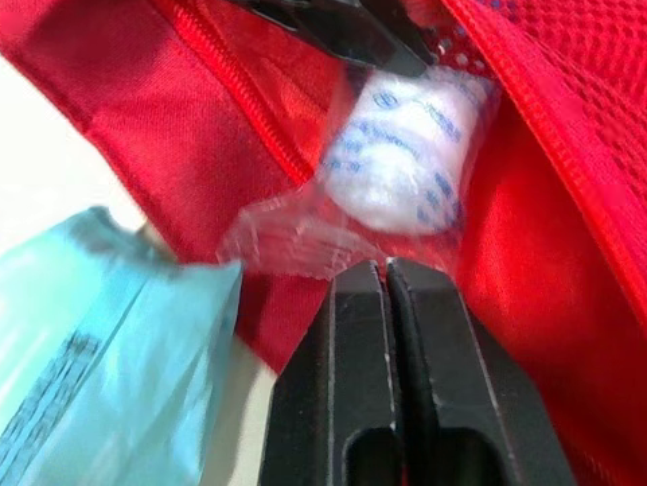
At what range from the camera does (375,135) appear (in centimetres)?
10.8

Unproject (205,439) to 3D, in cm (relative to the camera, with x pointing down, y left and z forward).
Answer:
(4.1, 2.5, 10.9)

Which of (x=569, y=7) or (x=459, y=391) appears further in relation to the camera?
(x=569, y=7)

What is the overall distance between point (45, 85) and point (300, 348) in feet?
0.426

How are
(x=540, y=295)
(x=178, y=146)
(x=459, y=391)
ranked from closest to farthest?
1. (x=459, y=391)
2. (x=540, y=295)
3. (x=178, y=146)

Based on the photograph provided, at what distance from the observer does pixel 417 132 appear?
10.6 centimetres

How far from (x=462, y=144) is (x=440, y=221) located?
0.017 m

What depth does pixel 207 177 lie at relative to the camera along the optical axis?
0.135 m

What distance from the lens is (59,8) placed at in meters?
0.157

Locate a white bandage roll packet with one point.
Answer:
(401, 162)

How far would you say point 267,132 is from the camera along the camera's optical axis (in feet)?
0.449

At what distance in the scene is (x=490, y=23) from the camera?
0.093m

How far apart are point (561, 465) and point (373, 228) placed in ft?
0.200

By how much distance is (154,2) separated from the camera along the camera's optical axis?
153 mm

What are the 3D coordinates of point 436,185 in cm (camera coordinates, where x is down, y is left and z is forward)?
(-1.2, -2.3, 10.6)

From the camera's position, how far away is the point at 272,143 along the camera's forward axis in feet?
0.446

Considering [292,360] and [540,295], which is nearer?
[292,360]

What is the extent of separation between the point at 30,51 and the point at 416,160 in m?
0.123
